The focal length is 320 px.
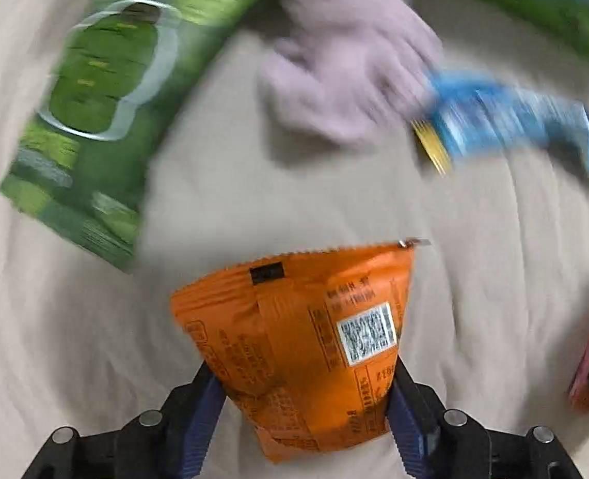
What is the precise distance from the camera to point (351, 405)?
8.2 cm

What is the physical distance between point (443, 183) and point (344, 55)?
66 mm

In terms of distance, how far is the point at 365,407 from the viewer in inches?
3.28

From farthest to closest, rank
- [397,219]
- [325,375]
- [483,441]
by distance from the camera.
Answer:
1. [397,219]
2. [325,375]
3. [483,441]

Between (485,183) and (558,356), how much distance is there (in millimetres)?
115

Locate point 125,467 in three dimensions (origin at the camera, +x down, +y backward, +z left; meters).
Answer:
(0.048, -0.049, 0.038)

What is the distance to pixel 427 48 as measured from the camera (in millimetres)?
114

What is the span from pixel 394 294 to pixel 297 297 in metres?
0.026

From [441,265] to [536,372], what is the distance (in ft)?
0.317

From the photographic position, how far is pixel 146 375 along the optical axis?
0.411 ft

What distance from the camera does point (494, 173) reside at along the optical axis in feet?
0.400

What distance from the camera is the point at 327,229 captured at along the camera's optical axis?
4.85 inches

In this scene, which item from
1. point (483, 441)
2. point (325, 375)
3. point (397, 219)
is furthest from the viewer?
point (397, 219)

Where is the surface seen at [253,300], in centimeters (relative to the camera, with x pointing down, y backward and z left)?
(1.5, -7.7, 1.0)

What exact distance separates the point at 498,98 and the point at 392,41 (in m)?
0.061

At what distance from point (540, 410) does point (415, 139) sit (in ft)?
0.577

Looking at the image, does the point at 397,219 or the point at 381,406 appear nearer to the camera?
the point at 381,406

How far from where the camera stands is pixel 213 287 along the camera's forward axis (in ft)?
0.264

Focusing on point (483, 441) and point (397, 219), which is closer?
point (483, 441)

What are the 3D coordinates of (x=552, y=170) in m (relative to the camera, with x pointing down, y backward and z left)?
(-0.041, -0.124, -0.134)

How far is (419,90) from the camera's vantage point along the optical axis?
0.118 meters

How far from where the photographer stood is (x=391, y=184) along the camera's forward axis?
0.123 meters

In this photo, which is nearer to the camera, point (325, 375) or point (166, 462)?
point (166, 462)
